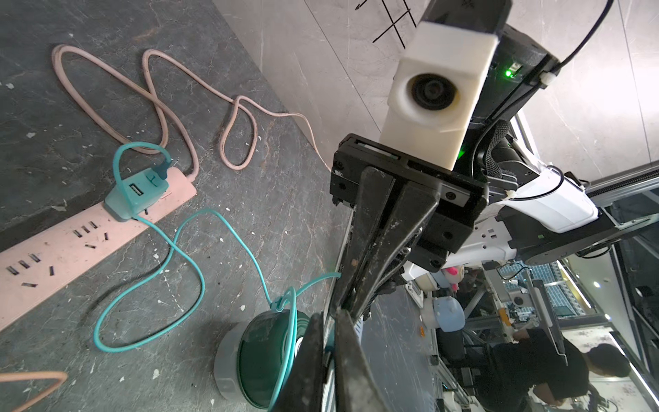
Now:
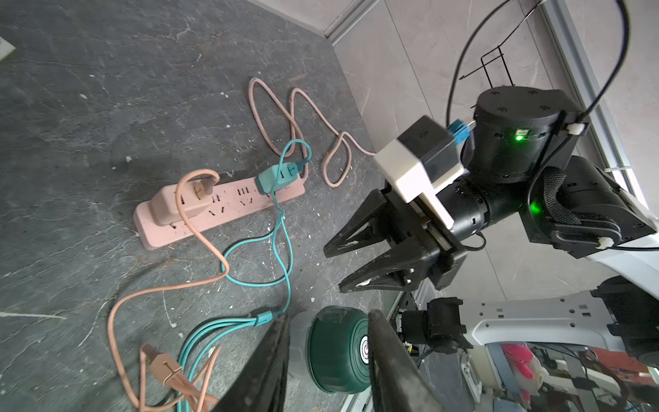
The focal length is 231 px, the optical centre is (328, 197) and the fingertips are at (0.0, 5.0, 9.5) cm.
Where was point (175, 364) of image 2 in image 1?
out of view
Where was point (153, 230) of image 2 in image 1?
out of view
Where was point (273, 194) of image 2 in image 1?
[144, 213]
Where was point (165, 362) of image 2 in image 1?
out of view
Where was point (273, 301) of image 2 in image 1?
[188, 337]
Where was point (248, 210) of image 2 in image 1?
[107, 250]
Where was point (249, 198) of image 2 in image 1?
[100, 235]
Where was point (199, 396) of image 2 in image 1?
out of view
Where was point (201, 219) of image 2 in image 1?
[10, 303]
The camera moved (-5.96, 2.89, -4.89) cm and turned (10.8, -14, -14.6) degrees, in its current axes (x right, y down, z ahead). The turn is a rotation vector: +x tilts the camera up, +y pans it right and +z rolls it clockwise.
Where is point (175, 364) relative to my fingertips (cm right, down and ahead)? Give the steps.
Same point in image 1: out of view, so can't triangulate
Estimated depth ≈ 19.2 cm
Right of the camera ≈ -12.7 cm
Down from the camera ≈ 13.1 cm
From the fingertips = (right, down, depth) − fingertips = (-12.7, 13.1, 19.2) − (0.0, 5.0, 9.5) = (-12.7, 8.1, 9.7) cm
Would closing now pinch that exact spot? no
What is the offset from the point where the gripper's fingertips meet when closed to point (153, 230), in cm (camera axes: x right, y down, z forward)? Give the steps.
Same point in image 1: out of view, so can't triangulate
Estimated depth ≈ 22.3 cm
Right of the camera = (x − centre x) × depth / focal length = (153 − 328) × 22.3 / 231 = -16.9 cm
Down from the camera = (y − centre y) × depth / focal length = (230 − 197) × 22.3 / 231 = 3.2 cm
From the fingertips = (right, down, depth) − fingertips = (-16.9, 3.2, 22.3) − (0.0, 5.0, 9.5) = (-16.9, -1.8, 12.8) cm
Would closing now pinch that exact spot? no
